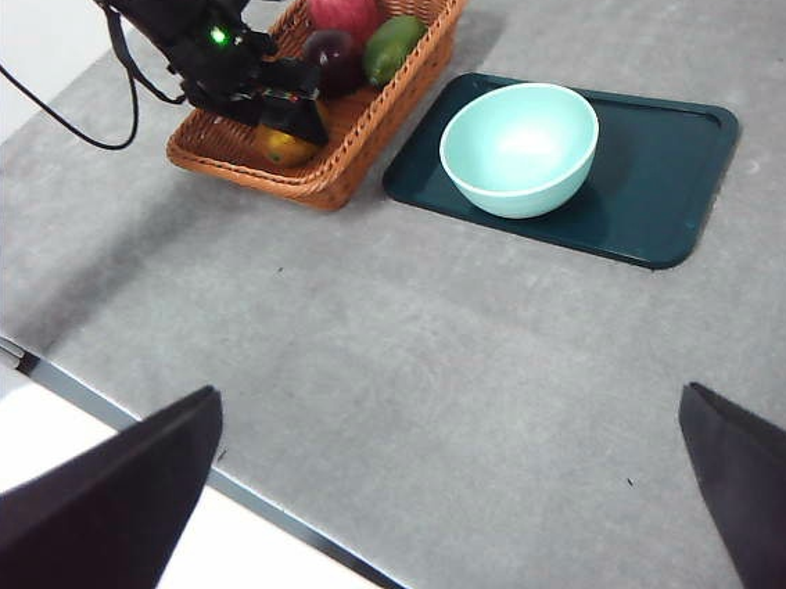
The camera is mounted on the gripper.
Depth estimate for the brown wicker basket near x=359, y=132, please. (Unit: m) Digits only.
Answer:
0.516
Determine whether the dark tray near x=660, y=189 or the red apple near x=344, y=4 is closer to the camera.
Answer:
dark tray
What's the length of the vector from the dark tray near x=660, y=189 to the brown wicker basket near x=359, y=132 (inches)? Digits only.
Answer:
9.6
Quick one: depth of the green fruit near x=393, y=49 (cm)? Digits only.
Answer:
58.0
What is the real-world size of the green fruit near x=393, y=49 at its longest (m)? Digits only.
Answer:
0.075
